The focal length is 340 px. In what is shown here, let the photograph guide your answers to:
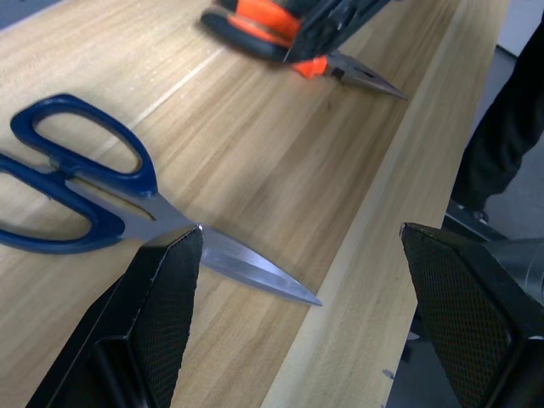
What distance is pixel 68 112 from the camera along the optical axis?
0.576 feet

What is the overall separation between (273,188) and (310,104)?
74 millimetres

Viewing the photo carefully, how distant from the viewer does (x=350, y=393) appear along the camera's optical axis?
15.4 centimetres

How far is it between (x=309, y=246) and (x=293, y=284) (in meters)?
0.03

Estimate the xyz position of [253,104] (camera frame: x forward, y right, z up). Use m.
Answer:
(0.212, -0.012, 0.064)

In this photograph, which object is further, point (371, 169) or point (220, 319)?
point (371, 169)

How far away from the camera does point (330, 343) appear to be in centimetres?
16.0

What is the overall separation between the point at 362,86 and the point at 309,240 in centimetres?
13.2

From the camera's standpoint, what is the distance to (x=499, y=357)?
0.200ft

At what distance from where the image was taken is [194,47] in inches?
8.73

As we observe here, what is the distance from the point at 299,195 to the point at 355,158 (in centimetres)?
5.0

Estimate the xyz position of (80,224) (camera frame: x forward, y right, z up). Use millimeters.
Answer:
(156, -90, -9)

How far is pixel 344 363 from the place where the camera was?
0.16m

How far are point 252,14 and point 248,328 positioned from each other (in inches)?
8.65

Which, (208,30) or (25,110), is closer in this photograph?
(25,110)

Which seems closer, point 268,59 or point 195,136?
point 195,136

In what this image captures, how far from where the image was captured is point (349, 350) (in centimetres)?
16.2

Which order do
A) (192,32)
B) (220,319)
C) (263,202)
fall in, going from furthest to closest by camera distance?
(192,32), (263,202), (220,319)

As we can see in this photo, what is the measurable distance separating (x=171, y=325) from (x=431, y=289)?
0.07 meters

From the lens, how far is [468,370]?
69 mm

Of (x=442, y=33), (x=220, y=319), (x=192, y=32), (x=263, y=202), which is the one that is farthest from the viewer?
(x=442, y=33)

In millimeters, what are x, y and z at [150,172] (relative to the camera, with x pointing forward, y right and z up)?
(170, -62, 17)

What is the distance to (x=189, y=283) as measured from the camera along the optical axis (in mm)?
91
